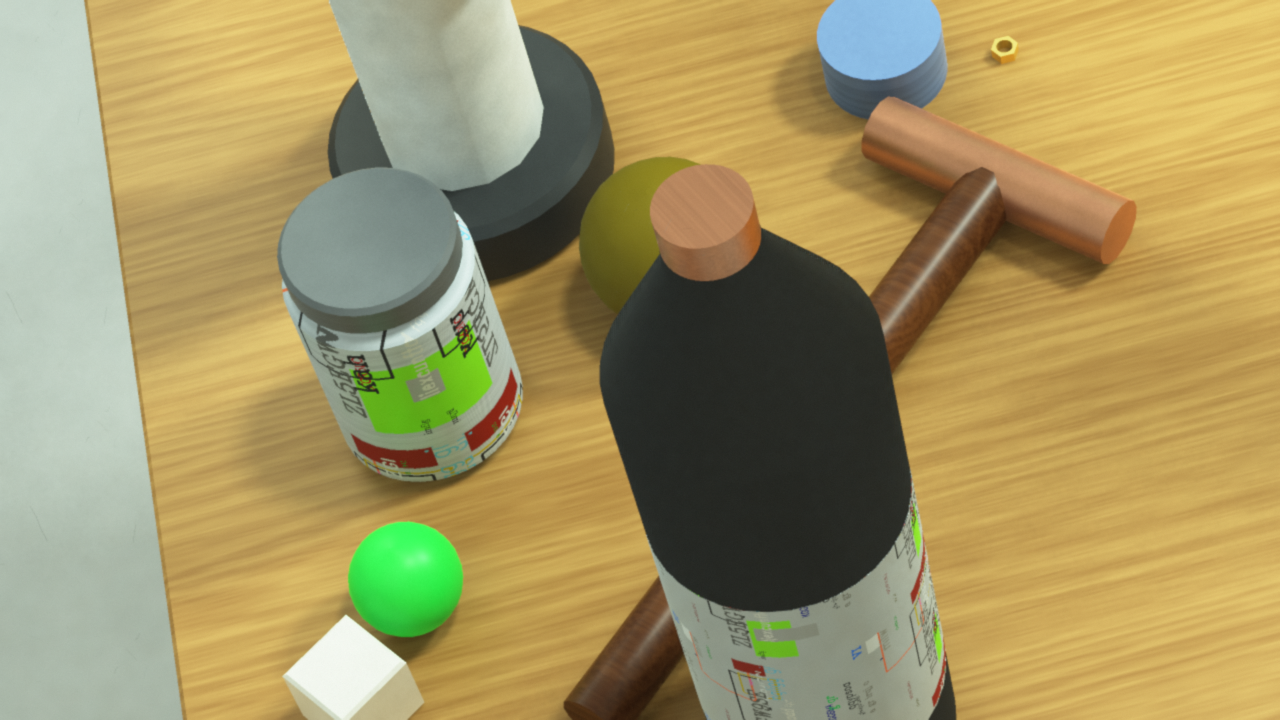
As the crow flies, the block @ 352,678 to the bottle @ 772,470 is 0.3 meters.
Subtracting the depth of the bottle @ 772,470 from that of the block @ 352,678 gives 0.2 meters.
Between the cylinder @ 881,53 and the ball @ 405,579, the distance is 0.3 meters.
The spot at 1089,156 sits 1.3 meters from the camera.
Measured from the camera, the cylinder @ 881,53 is 1.4 meters away.
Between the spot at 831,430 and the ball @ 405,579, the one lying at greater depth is the ball @ 405,579.
